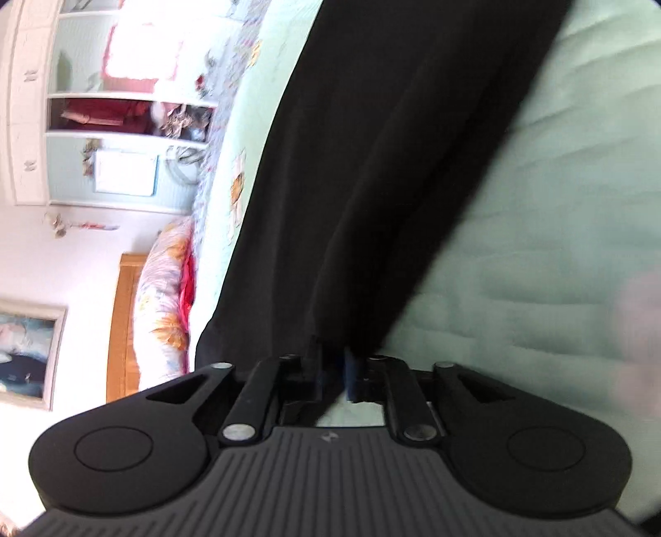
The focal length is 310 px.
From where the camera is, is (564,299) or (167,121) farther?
(167,121)

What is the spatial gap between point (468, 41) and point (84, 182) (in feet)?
9.991

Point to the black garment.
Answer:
[372,165]

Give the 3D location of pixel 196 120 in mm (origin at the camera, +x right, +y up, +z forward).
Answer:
(-1127, 1235, 2130)

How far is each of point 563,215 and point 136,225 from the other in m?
2.841

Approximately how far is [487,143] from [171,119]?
105.43 inches

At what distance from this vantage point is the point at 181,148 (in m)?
2.191

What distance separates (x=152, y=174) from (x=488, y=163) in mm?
2819

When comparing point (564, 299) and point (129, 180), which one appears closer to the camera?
point (564, 299)

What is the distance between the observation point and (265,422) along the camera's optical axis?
0.203ft

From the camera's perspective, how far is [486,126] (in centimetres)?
9.4

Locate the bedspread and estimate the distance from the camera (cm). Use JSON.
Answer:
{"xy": [537, 248], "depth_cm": 9.1}

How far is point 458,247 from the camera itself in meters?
0.118

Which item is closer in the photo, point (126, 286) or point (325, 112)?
point (325, 112)

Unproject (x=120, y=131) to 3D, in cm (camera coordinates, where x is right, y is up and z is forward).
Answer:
(-174.8, 114.0, 187.8)

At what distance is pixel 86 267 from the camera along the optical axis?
5.763 ft

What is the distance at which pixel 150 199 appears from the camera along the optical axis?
2.401 m

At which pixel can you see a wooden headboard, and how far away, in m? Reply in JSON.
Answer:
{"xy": [124, 326], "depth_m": 1.480}

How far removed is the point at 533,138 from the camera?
89mm

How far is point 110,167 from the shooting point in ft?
6.636

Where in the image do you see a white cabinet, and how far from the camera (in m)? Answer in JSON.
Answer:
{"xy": [103, 111], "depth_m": 1.690}
